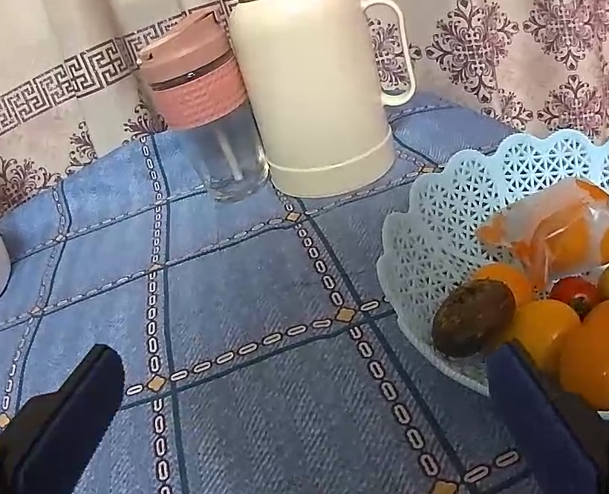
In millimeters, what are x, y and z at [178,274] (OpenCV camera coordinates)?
(-98, 22, 348)

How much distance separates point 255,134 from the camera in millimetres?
431

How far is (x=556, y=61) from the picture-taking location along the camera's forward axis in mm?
617

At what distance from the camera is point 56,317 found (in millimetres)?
343

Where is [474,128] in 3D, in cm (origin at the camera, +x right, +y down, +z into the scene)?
(17.7, -12.1, 43.9)

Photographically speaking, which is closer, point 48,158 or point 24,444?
point 24,444

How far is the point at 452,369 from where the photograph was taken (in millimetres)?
168

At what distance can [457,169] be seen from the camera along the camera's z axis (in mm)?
280

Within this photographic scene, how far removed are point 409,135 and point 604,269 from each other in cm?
28.1

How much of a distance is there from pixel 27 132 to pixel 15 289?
0.24 meters

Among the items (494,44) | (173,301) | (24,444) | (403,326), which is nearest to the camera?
(24,444)

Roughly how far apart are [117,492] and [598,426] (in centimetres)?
22.7

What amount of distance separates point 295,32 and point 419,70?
0.34 metres

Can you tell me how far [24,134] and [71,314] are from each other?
33.2cm

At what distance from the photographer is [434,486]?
0.568 ft

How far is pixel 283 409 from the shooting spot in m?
0.23

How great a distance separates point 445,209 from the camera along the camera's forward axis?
0.907ft

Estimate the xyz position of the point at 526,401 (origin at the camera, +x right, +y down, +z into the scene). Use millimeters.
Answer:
(48, 35, 87)

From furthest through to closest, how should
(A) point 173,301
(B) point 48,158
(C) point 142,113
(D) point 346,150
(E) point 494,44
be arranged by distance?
(E) point 494,44
(B) point 48,158
(C) point 142,113
(D) point 346,150
(A) point 173,301

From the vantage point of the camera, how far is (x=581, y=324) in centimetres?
16.3

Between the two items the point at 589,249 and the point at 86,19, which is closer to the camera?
the point at 589,249

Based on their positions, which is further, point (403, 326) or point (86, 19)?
point (86, 19)

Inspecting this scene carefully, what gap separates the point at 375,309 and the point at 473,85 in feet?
1.44
